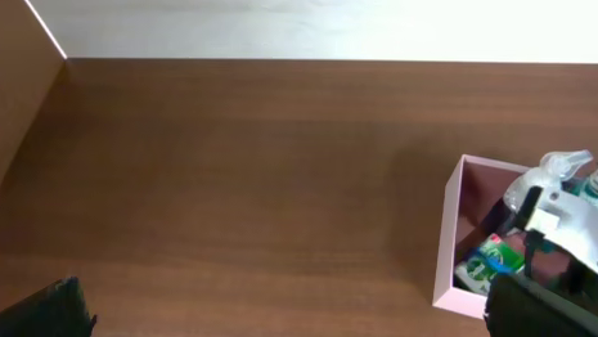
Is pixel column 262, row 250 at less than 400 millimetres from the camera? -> no
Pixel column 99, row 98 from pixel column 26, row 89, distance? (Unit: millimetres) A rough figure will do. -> 125 millimetres
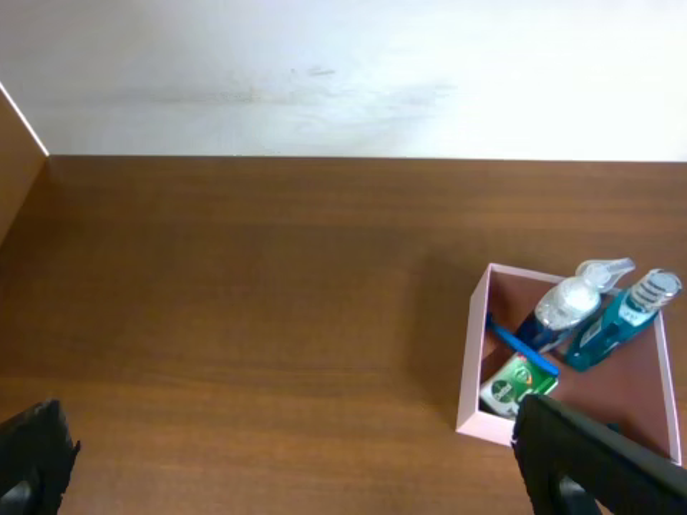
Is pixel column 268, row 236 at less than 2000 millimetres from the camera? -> yes
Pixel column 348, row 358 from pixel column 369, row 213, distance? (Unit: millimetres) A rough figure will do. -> 246 millimetres
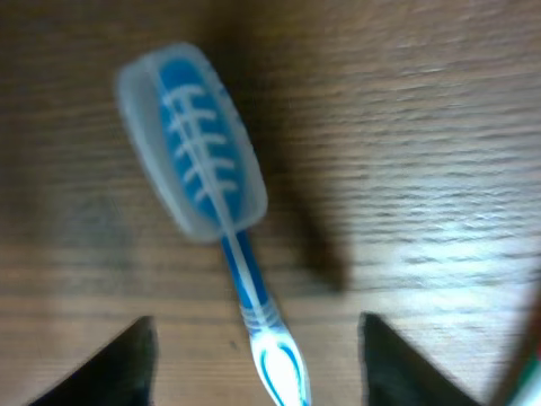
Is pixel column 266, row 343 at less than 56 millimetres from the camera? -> no
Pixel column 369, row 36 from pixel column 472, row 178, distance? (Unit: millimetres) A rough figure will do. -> 44 millimetres
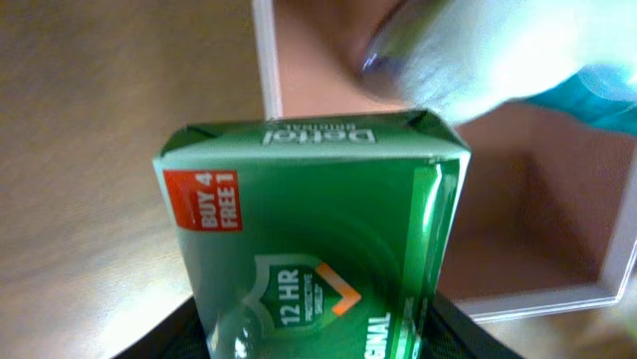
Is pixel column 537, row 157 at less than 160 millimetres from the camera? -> no
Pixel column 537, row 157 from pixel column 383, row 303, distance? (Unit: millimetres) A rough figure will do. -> 250 millimetres
